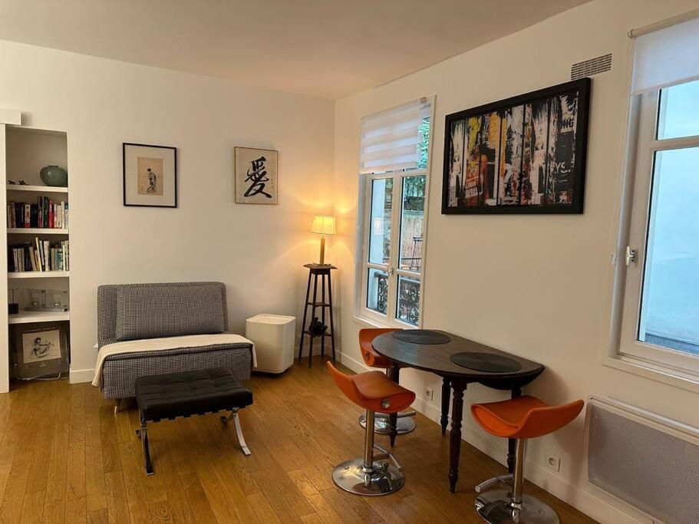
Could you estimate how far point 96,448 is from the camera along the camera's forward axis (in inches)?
117

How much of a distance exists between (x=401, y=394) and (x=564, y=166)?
1521mm

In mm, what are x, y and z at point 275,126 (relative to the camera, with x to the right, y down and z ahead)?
(-730, -1325, 4715)

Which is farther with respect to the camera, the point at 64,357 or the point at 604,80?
the point at 64,357

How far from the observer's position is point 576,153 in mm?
2520

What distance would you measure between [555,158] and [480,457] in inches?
74.2

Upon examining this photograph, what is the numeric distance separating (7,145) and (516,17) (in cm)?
393

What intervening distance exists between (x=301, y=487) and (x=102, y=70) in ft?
11.6

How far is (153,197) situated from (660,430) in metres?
3.94

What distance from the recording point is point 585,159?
249cm

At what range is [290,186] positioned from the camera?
4.85 m

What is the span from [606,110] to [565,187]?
422 mm

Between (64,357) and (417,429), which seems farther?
(64,357)

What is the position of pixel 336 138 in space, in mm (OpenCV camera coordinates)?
(-136, -1291, 5023)

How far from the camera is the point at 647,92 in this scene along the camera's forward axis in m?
2.21

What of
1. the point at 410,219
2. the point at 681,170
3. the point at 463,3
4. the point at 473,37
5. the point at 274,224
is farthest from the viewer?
the point at 274,224

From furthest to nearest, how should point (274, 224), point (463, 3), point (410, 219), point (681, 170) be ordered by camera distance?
1. point (274, 224)
2. point (410, 219)
3. point (463, 3)
4. point (681, 170)

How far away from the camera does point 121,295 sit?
155 inches

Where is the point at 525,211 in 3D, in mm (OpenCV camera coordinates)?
(1030, -297, 2816)

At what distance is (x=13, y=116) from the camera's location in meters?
3.56

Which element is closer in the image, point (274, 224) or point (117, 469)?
point (117, 469)

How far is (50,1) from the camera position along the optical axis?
2820 mm

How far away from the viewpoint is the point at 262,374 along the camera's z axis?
14.7 ft
